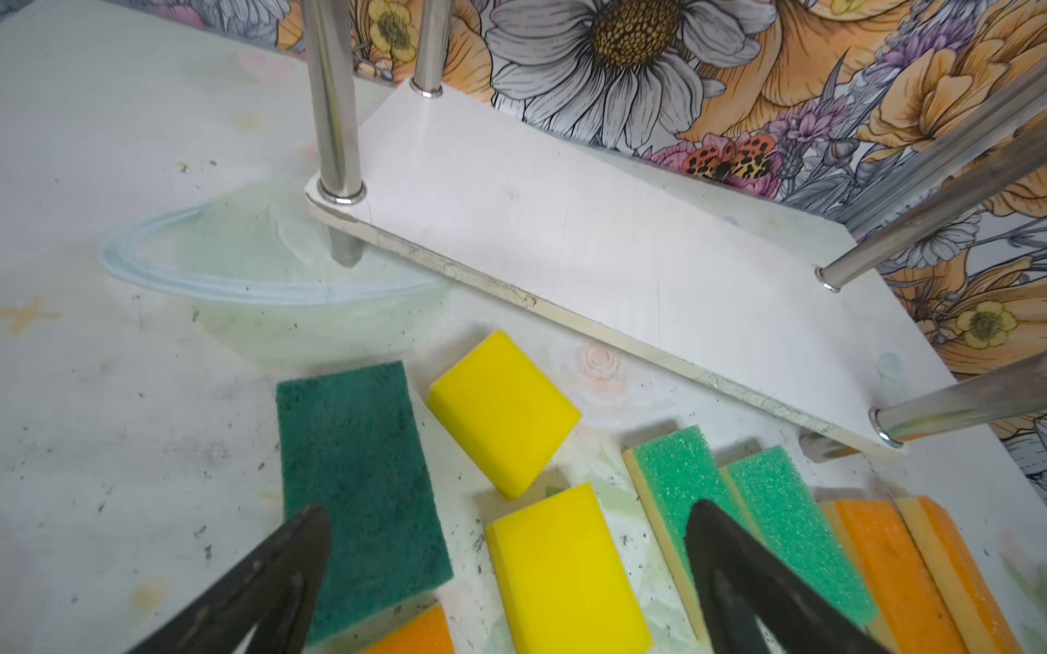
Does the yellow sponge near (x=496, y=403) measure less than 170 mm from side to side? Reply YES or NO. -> YES
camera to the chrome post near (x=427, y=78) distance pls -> Around 334 mm.
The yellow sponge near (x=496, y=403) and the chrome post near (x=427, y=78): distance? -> About 279 mm.
